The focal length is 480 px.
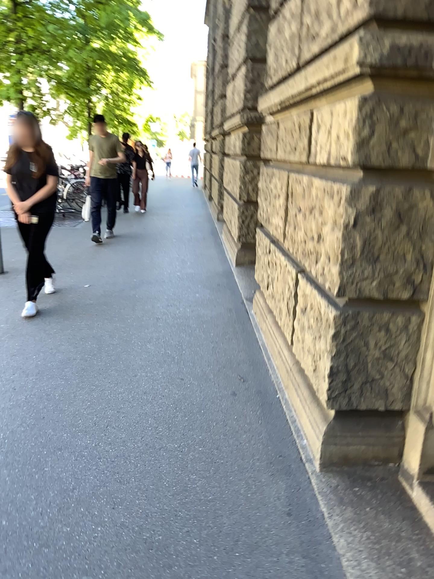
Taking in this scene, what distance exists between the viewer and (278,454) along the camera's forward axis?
2275 mm

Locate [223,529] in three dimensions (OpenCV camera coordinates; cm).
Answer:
(2, 91, 182)

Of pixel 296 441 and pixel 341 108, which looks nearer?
pixel 341 108

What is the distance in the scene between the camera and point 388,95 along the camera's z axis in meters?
1.78

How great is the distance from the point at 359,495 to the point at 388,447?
0.28 metres

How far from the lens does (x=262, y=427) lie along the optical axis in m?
2.50

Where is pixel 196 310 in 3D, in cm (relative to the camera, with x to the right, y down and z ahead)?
(-19, 19, 427)

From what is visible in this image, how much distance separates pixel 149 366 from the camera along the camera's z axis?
3.17m

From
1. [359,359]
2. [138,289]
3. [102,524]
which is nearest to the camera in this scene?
[102,524]

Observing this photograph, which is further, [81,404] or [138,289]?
[138,289]

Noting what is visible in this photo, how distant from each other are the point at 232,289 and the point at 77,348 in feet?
6.30

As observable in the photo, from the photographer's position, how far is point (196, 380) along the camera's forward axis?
9.86ft

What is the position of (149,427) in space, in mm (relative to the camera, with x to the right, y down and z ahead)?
(-353, 717, 2484)

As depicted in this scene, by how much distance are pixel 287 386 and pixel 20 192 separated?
2828 millimetres

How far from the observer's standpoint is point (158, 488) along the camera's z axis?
6.68ft

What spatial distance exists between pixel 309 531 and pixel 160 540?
557mm

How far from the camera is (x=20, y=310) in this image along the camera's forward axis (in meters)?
4.20

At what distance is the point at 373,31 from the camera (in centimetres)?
168

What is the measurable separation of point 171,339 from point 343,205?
2.07m

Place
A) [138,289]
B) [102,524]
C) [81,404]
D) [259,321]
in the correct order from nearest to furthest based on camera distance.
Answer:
1. [102,524]
2. [81,404]
3. [259,321]
4. [138,289]

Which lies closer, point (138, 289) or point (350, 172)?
point (350, 172)

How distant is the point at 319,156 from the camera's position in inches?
85.8

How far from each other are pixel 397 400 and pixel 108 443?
1.36 metres
